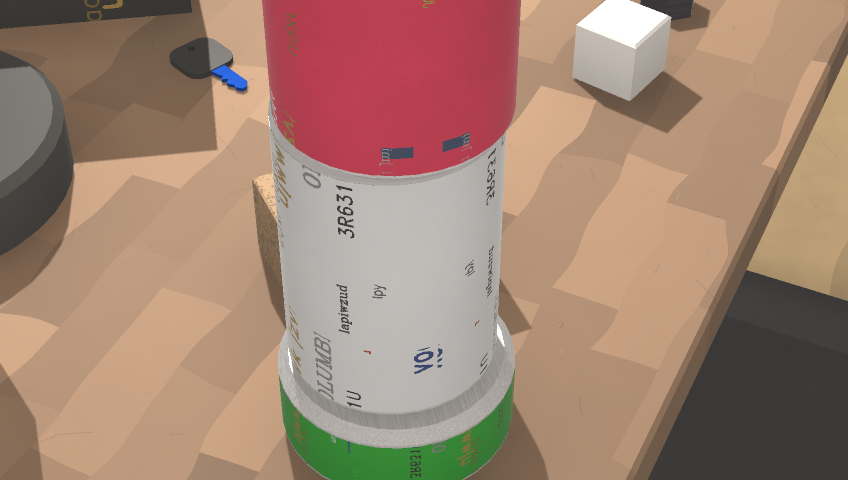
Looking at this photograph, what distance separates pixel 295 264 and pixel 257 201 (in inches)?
5.06

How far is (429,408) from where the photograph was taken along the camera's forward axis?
513 mm

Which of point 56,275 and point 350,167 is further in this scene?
point 56,275

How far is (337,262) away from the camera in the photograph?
0.469 metres

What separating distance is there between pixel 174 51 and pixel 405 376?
29.2 cm

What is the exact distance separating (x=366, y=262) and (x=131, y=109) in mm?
273

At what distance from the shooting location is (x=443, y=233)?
462 mm

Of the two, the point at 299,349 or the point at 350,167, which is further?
the point at 299,349

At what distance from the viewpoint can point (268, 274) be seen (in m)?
0.619

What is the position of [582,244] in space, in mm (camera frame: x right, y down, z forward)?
(66, 2, 633)

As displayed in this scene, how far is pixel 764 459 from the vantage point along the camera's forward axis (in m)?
1.367

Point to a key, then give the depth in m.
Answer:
[207,62], 0.724 m

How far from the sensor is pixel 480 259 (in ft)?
1.585

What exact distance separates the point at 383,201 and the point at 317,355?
0.080m

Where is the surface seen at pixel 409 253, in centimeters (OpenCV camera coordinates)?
(-0.4, 0.4, 46.3)

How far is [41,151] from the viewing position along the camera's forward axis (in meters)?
0.625

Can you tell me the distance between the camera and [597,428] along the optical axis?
1.831ft

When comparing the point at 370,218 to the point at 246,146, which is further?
the point at 246,146

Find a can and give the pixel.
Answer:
(389,279)
